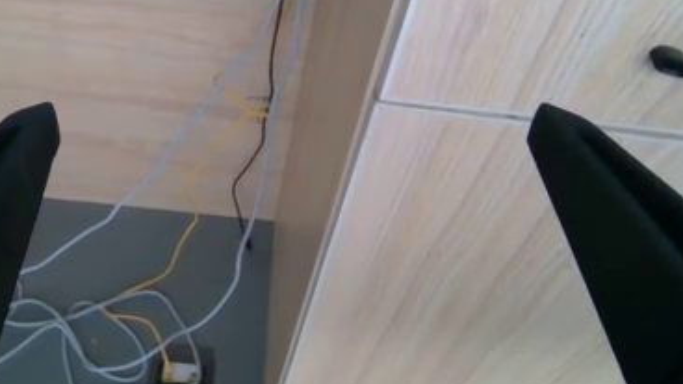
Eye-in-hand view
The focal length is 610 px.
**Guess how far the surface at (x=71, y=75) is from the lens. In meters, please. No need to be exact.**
Somewhere near 1.05 meters.

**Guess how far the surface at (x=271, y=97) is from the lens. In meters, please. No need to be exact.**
Somewhere near 1.08 meters.

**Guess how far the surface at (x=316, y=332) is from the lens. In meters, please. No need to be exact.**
Somewhere near 0.71 meters.

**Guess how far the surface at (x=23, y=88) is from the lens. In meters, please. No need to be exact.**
Somewhere near 1.07 meters.

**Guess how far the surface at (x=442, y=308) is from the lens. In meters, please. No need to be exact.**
Somewhere near 0.67 meters.

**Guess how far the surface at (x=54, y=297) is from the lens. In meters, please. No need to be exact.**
Somewhere near 1.16 meters.

